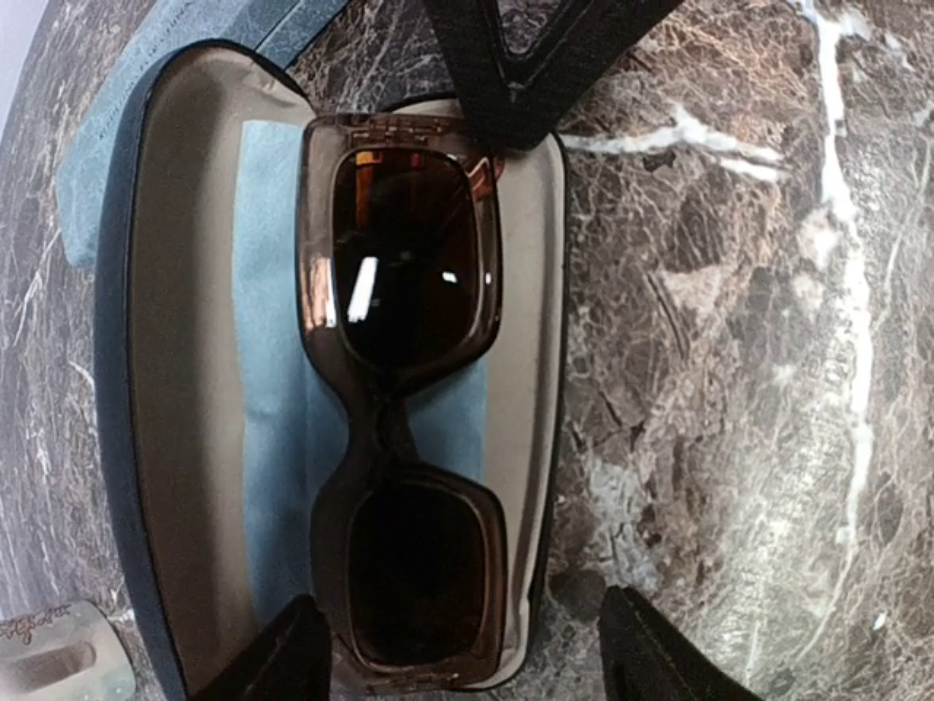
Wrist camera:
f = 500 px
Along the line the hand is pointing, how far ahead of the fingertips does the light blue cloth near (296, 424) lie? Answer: about 2.7 cm
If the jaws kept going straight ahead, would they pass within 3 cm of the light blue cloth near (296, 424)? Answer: nope
